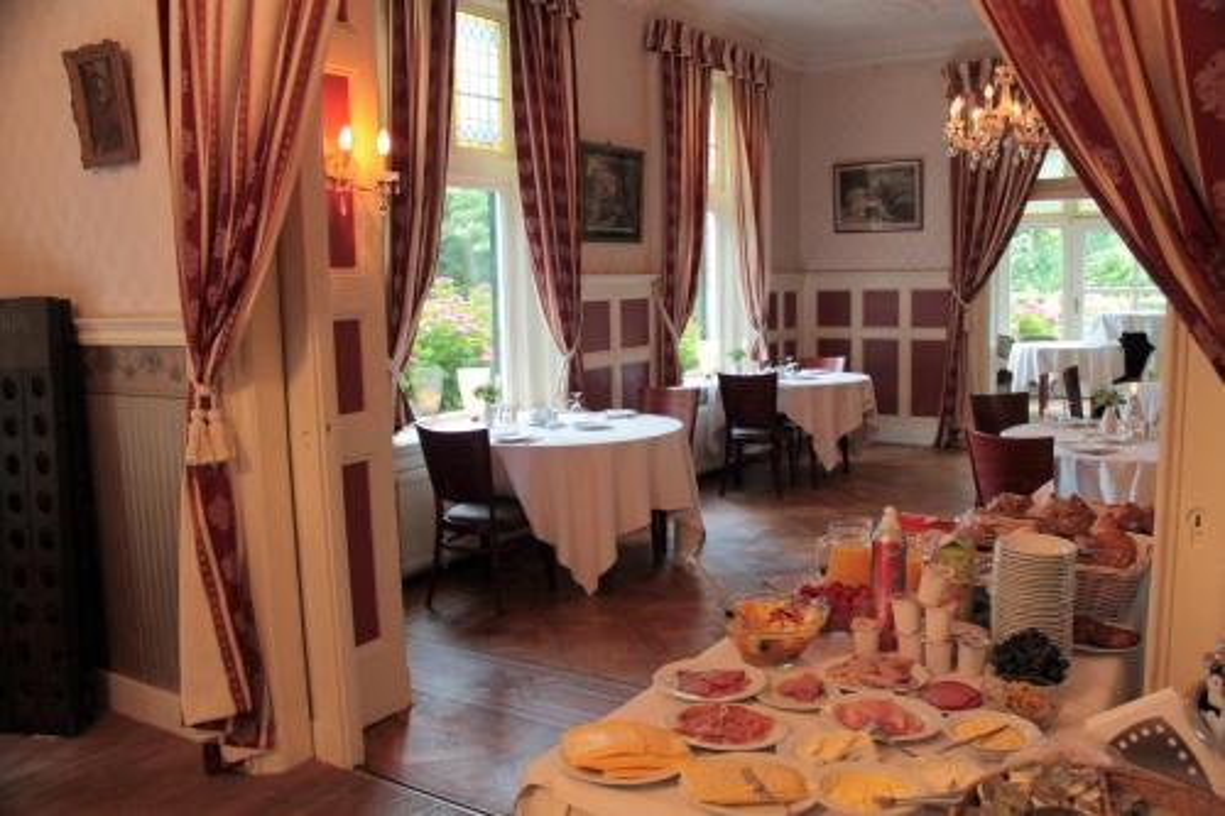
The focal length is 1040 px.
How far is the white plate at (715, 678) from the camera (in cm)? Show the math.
Edges: (652, 680), (764, 680)
Real span ≈ 20.8 cm
Span in the image = 764 - 652 = 112 px
Distance from the camera = focal length × real span / span in the image = 1040 × 20.8 / 112 = 193.1 cm
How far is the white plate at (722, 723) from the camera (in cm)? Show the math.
Edges: (671, 727), (785, 727)
Real span ≈ 18.8 cm
Span in the image = 785 - 671 = 114 px
Distance from the camera = focal length × real span / span in the image = 1040 × 18.8 / 114 = 171.5 cm
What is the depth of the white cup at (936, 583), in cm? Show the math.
Edges: (935, 563), (935, 607)
Real span ≈ 8.5 cm
Span in the image = 607 - 563 = 44 px
Distance from the camera = focal length × real span / span in the image = 1040 × 8.5 / 44 = 200.9 cm
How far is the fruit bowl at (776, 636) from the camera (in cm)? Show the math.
Edges: (726, 623), (824, 623)
Real span ≈ 19.2 cm
Span in the image = 824 - 726 = 98 px
Distance from the camera = focal length × real span / span in the image = 1040 × 19.2 / 98 = 203.8 cm
